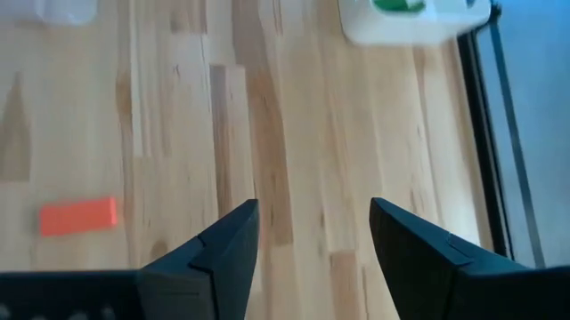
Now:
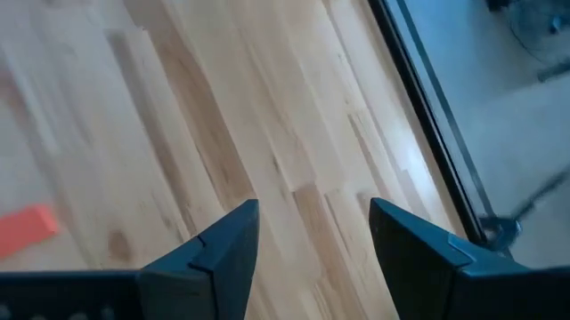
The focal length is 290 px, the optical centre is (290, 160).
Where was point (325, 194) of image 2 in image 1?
[363, 267]
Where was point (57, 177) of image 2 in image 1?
[132, 177]
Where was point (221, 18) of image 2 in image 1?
[312, 68]
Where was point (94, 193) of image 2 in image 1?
[156, 200]
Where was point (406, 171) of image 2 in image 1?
hidden
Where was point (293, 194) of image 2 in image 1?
[330, 256]
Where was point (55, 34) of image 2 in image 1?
[171, 57]
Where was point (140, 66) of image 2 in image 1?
[228, 97]
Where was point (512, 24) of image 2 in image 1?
out of view
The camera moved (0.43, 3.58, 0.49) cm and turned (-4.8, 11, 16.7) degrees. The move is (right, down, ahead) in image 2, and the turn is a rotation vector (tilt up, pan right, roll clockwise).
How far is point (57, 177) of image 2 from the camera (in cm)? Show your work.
Match in image 1: (132, 177)
Lens distortion: small
With the camera's turn undone = (132, 177) rotated by (4.8, -11, -16.7) degrees = (63, 213)
Parallax in y = 213 - 177 = 36 px
Pixels from centre = 213 - 160 = 53 px
Depth = (focal length * move down - pixels from centre * move ahead) / parallax = (290 * 3.58 - 53 * 0.49) / 36 = (1038.2 - 25.97) / 36 = 1012.23 / 36 = 28.1 cm
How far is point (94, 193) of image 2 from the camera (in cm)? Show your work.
Match in image 1: (156, 200)
Lens distortion: small
With the camera's turn undone = (156, 200) rotated by (4.8, -11, -16.7) degrees = (101, 228)
Parallax in y = 228 - 193 = 35 px
Pixels from centre = 228 - 160 = 68 px
Depth = (focal length * move down - pixels from centre * move ahead) / parallax = (290 * 3.58 - 68 * 0.49) / 35 = (1038.2 - 33.32) / 35 = 1004.88 / 35 = 28.7 cm
